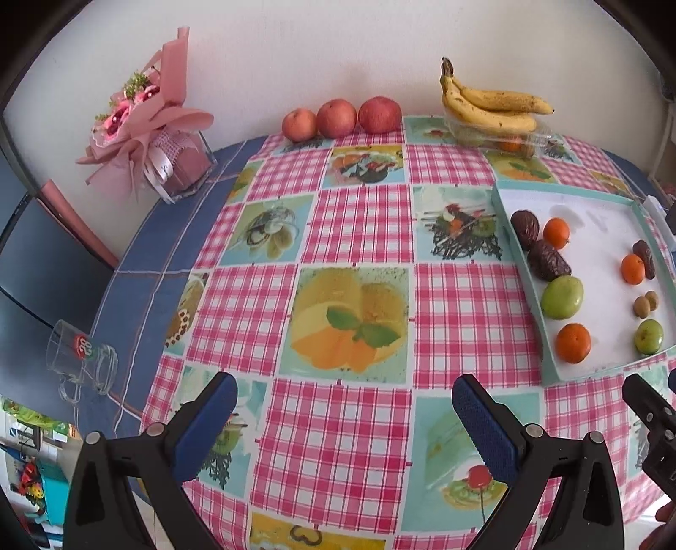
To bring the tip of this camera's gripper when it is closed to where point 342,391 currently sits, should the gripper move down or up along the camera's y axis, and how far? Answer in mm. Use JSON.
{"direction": "down", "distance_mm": 43}

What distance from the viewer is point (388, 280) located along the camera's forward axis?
248mm

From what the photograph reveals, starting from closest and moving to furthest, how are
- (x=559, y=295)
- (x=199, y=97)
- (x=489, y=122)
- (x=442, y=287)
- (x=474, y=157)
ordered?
(x=559, y=295), (x=442, y=287), (x=489, y=122), (x=474, y=157), (x=199, y=97)

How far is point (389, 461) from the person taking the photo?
168 millimetres

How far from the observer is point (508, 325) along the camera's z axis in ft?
0.656

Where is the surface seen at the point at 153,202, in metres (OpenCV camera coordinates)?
(-0.471, -0.238, 0.489)

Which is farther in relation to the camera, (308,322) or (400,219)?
(400,219)

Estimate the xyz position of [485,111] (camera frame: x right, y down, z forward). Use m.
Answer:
(0.215, -0.279, 0.270)

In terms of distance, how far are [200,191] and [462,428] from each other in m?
0.557

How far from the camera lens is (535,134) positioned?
0.813 ft

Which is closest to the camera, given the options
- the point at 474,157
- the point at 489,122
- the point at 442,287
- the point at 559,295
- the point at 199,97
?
the point at 559,295

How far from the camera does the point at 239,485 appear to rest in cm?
17.2

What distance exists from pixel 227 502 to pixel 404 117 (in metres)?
0.639

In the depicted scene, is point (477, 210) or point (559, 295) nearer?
point (559, 295)

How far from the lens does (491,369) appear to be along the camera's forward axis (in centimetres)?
18.6

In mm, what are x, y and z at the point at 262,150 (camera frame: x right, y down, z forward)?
(-164, -302, 454)

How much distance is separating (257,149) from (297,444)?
20.90 inches

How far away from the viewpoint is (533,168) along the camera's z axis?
282 millimetres

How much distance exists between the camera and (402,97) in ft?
1.265

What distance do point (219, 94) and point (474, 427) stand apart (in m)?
0.683

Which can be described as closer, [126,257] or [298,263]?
[298,263]

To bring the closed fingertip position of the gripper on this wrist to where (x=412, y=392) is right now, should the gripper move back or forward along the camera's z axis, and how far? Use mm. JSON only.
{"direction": "forward", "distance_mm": 63}

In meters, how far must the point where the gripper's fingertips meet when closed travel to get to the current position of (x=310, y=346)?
0.106

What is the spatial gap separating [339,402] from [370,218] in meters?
0.203

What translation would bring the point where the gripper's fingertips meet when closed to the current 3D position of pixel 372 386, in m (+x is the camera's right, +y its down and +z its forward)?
(0.025, 0.038, 0.072)

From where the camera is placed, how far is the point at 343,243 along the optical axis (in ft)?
0.926

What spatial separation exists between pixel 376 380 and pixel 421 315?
0.071m
